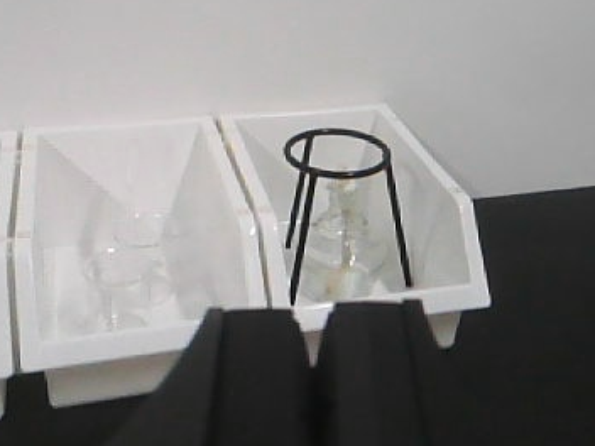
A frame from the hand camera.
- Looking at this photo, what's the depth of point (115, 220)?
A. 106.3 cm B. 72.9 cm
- B
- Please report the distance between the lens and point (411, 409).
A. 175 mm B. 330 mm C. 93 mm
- C
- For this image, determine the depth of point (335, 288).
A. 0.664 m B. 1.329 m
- A
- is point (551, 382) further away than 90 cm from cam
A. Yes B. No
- B
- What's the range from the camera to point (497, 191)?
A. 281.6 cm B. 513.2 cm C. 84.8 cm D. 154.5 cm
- C
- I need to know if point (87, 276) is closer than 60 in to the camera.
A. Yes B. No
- A
